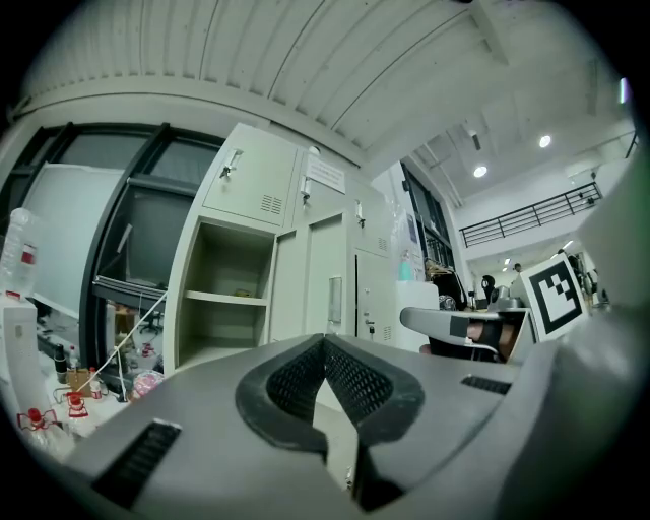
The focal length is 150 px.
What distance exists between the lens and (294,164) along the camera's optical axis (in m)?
0.583

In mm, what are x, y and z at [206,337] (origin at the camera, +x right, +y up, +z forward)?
(-552, -370, 570)

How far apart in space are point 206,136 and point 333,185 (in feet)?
5.045

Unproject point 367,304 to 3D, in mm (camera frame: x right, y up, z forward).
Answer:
(180, -190, 619)

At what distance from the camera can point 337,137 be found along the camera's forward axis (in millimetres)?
1452

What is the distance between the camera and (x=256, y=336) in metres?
0.615

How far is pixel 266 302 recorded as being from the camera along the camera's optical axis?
0.440m

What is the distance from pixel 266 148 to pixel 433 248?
4242mm

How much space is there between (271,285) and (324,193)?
446 mm

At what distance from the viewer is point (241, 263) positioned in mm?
756

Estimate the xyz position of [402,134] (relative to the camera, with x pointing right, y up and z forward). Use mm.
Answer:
(787, 1255, 1190)

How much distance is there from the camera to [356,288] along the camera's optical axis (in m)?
0.607

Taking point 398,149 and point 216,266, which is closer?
point 216,266

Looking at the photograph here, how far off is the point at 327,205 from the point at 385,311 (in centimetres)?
55.2

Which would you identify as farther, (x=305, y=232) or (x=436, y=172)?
(x=436, y=172)

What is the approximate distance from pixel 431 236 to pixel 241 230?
433.4 centimetres

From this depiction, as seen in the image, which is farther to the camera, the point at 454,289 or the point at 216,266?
the point at 454,289

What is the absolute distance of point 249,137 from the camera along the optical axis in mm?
492

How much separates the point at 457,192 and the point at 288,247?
24.293 feet

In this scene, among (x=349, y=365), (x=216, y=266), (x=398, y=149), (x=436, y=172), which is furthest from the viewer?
(x=436, y=172)

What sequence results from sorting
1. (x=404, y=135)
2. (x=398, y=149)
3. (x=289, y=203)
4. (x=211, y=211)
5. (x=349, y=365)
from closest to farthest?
1. (x=349, y=365)
2. (x=211, y=211)
3. (x=289, y=203)
4. (x=404, y=135)
5. (x=398, y=149)

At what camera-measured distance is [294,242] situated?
429 millimetres

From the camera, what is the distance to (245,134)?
48.4cm
